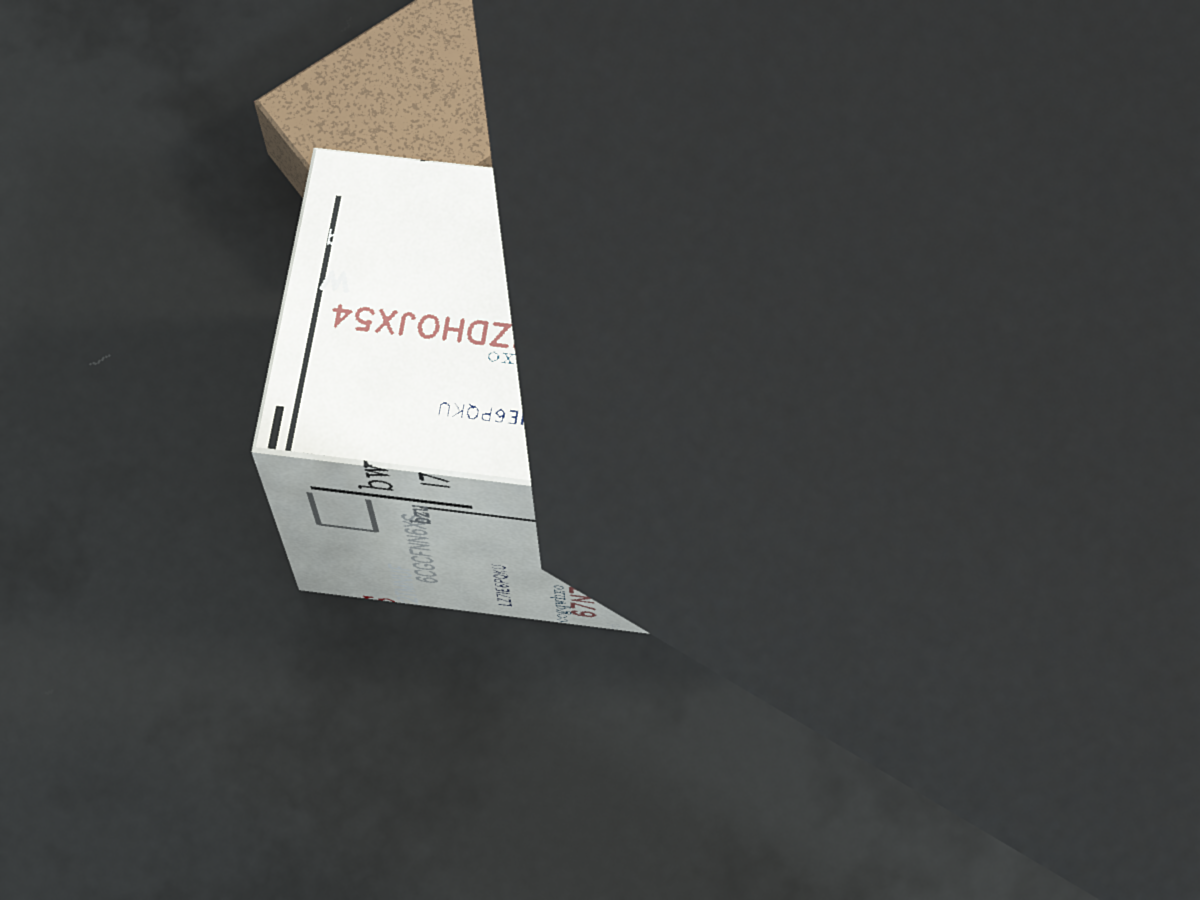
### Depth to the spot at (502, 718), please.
60.2 cm

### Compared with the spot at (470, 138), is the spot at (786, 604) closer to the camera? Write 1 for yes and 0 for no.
1

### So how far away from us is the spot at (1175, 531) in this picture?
35.3 cm

